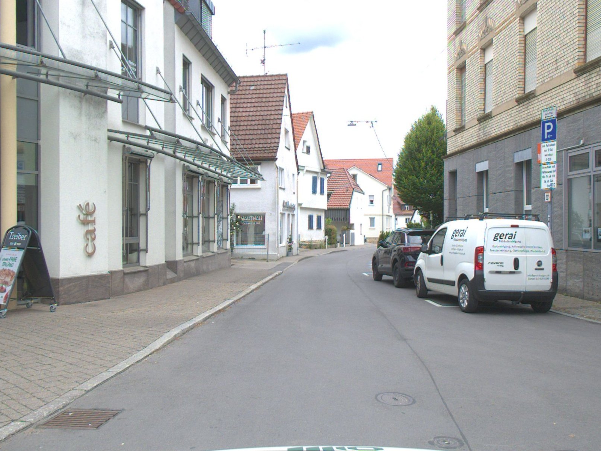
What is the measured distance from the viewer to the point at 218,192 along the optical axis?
21932 mm

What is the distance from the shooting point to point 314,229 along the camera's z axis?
4974cm

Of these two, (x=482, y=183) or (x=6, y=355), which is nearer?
(x=6, y=355)

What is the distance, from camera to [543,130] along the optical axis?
495 inches

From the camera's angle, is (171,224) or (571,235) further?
(171,224)

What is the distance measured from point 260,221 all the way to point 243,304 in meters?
25.5

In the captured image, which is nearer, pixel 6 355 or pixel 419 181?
pixel 6 355

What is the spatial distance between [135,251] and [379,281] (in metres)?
7.61

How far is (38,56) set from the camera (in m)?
9.31

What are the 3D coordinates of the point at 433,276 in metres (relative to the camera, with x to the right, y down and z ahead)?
(2.88, 1.05, 13.12)

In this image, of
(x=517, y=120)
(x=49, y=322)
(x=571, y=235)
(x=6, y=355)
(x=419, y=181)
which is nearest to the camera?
(x=6, y=355)

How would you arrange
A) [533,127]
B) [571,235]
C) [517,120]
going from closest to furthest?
[571,235] < [533,127] < [517,120]

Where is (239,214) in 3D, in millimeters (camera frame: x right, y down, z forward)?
(-3162, -565, 31262)

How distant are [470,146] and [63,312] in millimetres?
14554

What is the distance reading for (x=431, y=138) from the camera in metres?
45.8

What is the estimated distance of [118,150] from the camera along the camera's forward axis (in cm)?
1315

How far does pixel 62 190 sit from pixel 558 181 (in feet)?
31.6

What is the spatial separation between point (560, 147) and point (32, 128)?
10.1 m

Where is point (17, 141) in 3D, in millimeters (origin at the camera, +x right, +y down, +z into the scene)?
(-5063, -1435, 10887)

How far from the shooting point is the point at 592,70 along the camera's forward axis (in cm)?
1288

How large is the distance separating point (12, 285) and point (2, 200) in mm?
1572

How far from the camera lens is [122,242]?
13314mm

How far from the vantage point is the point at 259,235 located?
35977mm
